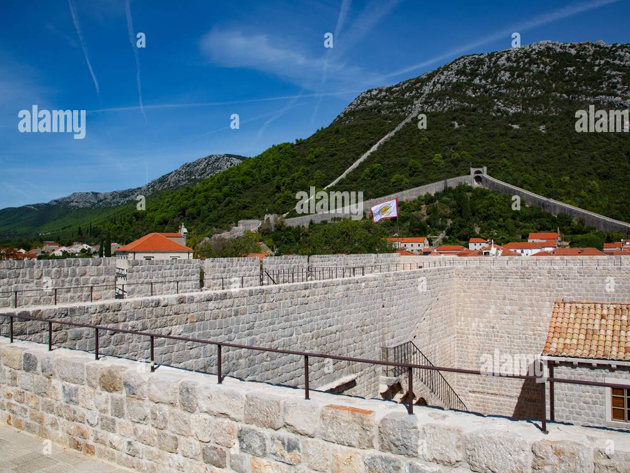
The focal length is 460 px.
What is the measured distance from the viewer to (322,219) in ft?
195

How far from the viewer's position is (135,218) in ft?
239

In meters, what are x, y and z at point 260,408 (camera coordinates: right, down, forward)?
(-0.39, 1.23, 3.35)

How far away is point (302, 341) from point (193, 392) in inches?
242

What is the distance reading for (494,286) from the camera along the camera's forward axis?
620 inches

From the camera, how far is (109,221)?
76.8 metres

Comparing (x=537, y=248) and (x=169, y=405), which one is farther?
(x=537, y=248)

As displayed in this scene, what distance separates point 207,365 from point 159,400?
4.12m

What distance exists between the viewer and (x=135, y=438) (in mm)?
3892

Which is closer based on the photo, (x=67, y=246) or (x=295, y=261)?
(x=295, y=261)

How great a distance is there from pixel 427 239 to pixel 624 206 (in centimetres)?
2437

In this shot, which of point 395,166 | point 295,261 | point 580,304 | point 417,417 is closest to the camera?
point 417,417

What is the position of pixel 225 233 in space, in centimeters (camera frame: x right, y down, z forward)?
(-1142, -36, 5998)

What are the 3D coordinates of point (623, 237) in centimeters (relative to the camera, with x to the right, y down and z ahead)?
(3042, 10, 4475)

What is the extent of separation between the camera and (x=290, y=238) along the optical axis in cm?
5406

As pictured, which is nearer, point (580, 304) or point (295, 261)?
point (580, 304)

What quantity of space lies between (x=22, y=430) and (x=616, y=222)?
52.8m

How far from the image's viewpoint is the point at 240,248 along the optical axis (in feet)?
116

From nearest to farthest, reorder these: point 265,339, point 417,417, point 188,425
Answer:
point 417,417 < point 188,425 < point 265,339

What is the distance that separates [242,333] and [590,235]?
1794 inches

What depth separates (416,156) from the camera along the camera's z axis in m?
74.5

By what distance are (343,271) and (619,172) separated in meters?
58.9

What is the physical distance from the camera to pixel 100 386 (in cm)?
405
